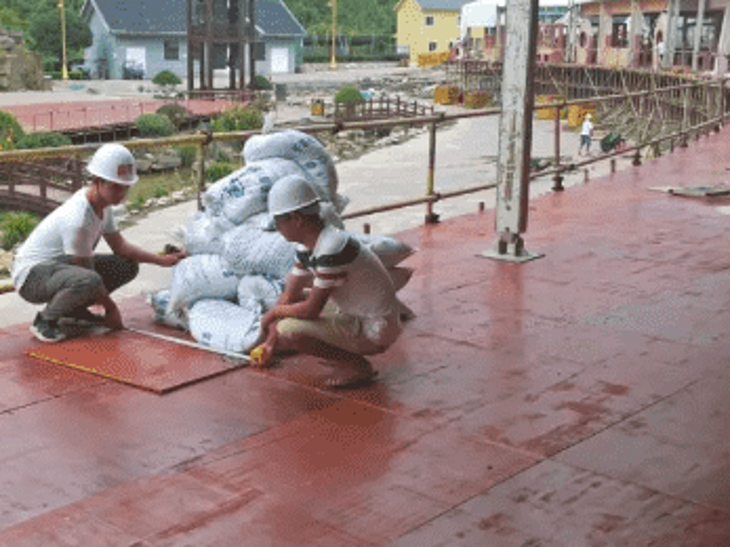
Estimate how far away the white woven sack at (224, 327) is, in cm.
476.6
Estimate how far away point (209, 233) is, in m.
5.137
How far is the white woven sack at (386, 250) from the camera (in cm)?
523.4
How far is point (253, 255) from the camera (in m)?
4.949
